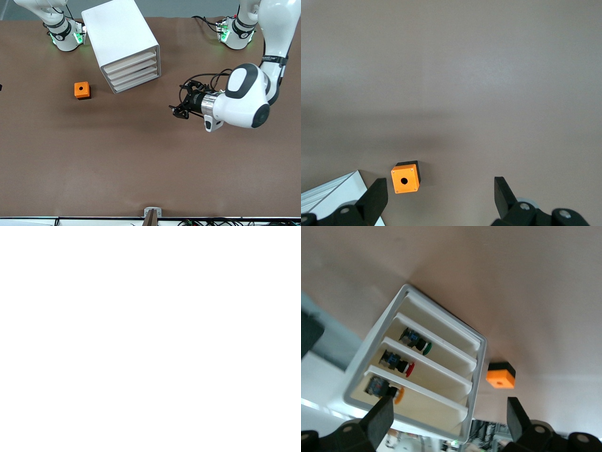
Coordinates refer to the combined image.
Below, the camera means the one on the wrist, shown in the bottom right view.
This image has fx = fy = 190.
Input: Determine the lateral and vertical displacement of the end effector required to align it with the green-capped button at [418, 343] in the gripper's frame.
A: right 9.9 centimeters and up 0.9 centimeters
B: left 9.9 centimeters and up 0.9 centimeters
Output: B: left 9.9 centimeters and up 0.9 centimeters
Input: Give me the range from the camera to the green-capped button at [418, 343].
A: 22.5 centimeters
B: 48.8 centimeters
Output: B: 48.8 centimeters
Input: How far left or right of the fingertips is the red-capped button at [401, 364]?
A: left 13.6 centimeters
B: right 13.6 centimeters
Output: A: left 13.6 centimeters
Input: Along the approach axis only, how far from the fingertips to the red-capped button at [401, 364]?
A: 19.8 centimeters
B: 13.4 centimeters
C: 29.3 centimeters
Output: C: 29.3 centimeters
